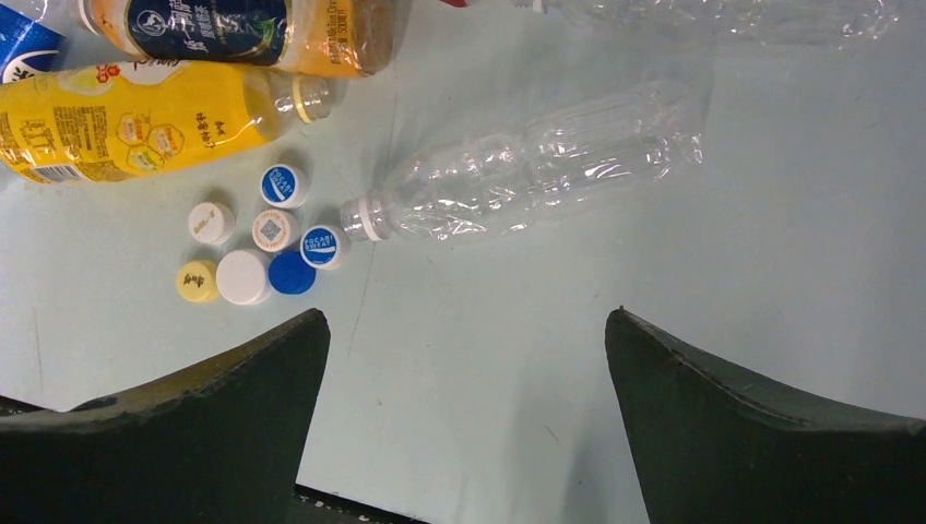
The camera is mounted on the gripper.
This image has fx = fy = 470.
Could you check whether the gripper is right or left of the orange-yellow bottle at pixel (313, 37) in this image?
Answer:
right
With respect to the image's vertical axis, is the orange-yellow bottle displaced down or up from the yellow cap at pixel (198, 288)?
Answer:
up
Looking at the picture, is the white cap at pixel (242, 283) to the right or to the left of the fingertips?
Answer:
left
